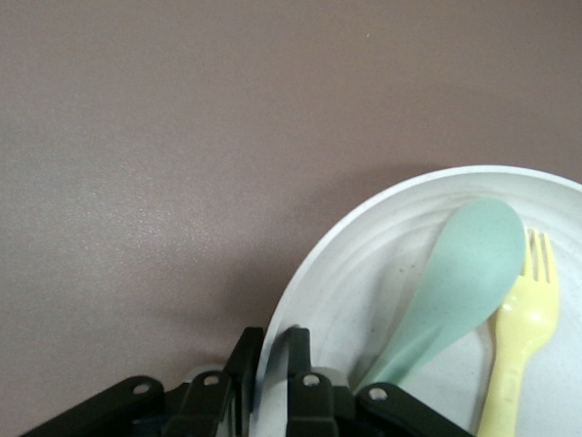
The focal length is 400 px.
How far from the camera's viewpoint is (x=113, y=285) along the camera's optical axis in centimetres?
16.8

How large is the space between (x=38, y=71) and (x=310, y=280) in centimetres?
15.1

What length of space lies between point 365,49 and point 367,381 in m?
0.152

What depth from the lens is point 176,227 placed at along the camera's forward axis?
17.3cm

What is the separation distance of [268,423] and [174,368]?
4.7 centimetres

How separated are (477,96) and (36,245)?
213 millimetres

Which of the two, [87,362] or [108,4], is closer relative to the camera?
[87,362]

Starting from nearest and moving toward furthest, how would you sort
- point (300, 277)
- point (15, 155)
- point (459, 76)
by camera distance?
1. point (300, 277)
2. point (15, 155)
3. point (459, 76)

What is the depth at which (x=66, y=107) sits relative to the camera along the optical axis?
176mm

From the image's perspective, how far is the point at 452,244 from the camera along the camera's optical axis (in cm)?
16.5

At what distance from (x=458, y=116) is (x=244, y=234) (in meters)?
0.118

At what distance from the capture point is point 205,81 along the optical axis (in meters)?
0.182

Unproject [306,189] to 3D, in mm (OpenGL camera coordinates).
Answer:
(7, 13, -179)

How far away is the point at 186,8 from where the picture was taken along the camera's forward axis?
0.612 feet

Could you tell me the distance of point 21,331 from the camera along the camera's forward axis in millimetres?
163

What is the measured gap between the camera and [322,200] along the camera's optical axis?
179 mm

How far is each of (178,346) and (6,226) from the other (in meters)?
0.088

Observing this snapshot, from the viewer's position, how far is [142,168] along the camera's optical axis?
0.175 m

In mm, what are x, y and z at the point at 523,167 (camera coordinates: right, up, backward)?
(113, 25, -190)

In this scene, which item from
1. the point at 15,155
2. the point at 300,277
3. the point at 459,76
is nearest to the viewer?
the point at 300,277

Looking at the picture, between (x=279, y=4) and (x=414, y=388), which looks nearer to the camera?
(x=414, y=388)

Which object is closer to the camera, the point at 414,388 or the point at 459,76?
the point at 414,388

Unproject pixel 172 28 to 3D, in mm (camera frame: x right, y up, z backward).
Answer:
(-55, 89, -185)
